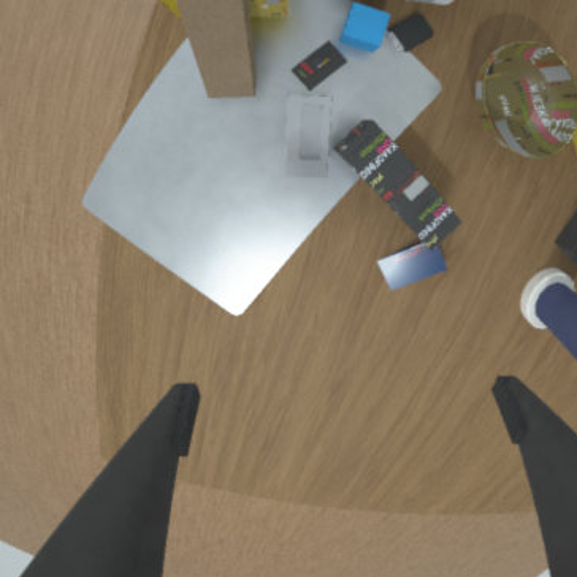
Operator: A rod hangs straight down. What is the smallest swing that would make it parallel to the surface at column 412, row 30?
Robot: 90°
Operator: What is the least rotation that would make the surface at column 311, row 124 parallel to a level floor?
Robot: 0°
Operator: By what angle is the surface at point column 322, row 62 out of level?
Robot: 0°
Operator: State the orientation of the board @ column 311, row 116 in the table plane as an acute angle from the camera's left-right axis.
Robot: 89°
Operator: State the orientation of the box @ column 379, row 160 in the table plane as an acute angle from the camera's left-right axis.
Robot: 43°
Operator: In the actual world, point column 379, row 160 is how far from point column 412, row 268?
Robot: 15.5 cm
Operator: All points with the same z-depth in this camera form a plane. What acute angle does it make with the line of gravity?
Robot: 65°
